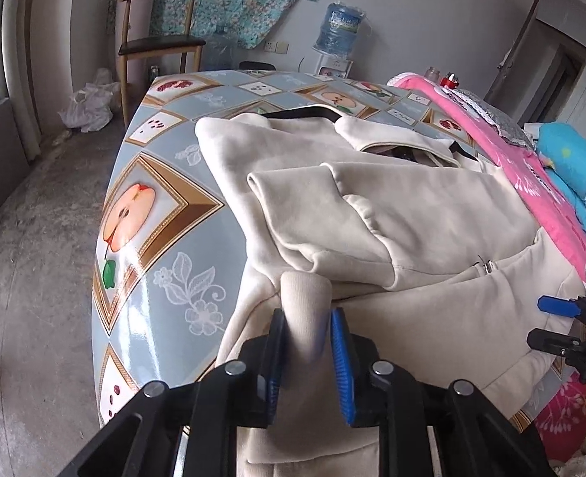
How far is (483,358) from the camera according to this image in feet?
0.483

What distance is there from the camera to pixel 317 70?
158.8 cm

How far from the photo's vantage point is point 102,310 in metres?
0.155

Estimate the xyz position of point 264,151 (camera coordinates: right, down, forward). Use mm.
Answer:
(-26, -78, 231)

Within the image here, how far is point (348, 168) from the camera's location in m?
0.231

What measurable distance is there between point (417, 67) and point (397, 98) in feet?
6.081

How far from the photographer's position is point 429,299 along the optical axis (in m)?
0.159

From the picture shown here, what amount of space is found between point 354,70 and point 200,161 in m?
2.059

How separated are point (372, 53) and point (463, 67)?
1001 mm

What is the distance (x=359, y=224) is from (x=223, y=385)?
146 mm

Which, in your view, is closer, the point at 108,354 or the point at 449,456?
the point at 449,456

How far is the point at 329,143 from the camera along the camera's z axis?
0.292 meters

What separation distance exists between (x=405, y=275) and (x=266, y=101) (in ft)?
1.073

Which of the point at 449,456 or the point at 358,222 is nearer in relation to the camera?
the point at 449,456

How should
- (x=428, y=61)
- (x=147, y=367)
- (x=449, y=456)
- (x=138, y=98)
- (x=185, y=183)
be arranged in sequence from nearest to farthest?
(x=449, y=456), (x=147, y=367), (x=185, y=183), (x=138, y=98), (x=428, y=61)

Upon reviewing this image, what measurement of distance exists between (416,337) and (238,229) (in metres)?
0.142

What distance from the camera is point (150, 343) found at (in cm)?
13.1

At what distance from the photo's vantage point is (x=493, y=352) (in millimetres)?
152

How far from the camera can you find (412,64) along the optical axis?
175.7 cm

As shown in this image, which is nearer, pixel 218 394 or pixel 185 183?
pixel 218 394

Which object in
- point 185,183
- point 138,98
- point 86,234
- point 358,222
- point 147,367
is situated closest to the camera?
point 147,367

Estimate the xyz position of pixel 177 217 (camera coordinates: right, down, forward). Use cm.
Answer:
(-8.7, -1.7, 18.6)

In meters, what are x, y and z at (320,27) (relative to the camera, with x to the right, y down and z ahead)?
(0.170, -1.484, 1.425)
